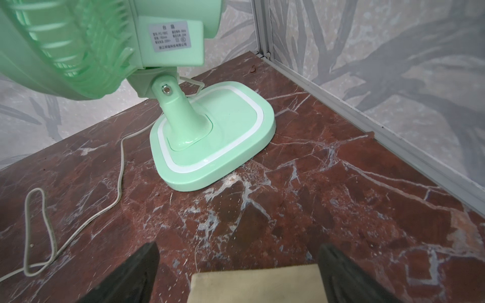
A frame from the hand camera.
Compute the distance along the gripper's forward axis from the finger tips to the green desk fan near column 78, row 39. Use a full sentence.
The forward distance from the fingertips along the gripper's pointing direction to the green desk fan near column 78, row 39 is 2.3 inches.
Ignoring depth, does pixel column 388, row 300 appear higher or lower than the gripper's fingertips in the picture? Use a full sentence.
Pixel column 388, row 300 is lower in the picture.
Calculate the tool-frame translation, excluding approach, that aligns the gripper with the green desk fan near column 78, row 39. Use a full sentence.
The gripper should go 3.8 inches to the left and 3.9 inches up.
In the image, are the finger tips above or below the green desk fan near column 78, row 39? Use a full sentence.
The finger tips appear below the green desk fan near column 78, row 39 in the image.
